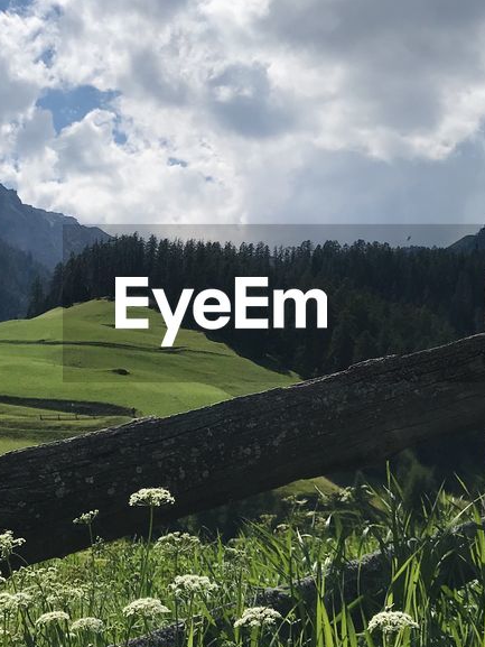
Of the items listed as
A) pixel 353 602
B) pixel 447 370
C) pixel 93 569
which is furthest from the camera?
pixel 93 569

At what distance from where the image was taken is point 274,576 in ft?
15.1

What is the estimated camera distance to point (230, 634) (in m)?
3.62

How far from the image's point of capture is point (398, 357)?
439 cm

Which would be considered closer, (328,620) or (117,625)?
(328,620)

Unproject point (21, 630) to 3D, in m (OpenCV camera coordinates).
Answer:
(-0.73, 1.02, 3.07)

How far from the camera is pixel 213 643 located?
133 inches

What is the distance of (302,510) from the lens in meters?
5.56

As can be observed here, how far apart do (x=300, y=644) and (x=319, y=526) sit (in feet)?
5.31

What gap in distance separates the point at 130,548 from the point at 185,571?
206 cm

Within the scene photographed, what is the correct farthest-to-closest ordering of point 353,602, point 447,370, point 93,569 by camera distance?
point 93,569 > point 447,370 > point 353,602

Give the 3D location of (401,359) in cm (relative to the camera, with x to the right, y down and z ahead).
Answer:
(76, 17, 443)

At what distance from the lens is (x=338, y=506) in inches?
213

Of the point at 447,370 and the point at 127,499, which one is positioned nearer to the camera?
the point at 127,499

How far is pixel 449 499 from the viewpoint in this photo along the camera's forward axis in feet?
16.3

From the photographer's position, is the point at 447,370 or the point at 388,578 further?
the point at 447,370

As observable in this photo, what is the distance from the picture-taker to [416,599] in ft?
11.7

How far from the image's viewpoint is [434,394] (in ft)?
14.6

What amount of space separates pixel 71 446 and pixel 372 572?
54.0 inches

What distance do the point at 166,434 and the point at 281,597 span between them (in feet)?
2.72

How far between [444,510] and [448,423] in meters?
0.71

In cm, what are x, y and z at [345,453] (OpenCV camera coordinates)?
(47, 60, 426)

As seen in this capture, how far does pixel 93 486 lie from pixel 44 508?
21 centimetres
